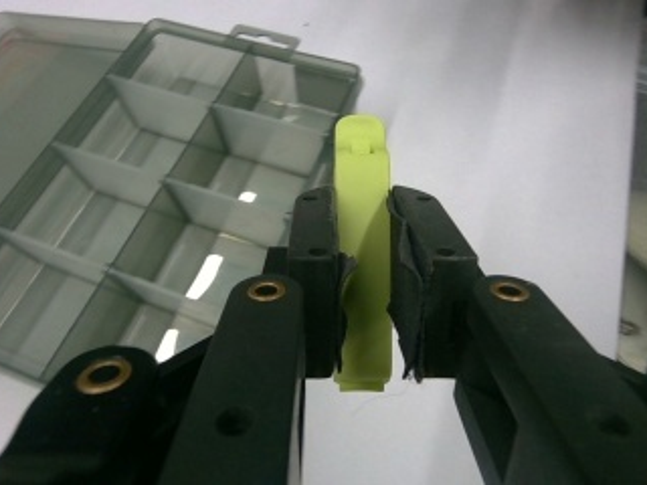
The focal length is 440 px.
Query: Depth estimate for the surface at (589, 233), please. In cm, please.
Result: 22.6 cm.
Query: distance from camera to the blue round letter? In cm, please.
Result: Not in this picture.
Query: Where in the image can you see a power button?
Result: Not in view.
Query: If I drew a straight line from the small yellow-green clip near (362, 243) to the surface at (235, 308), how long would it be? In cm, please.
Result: 3.6 cm.
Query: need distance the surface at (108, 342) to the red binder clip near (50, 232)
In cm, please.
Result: No red binder clip in this image.
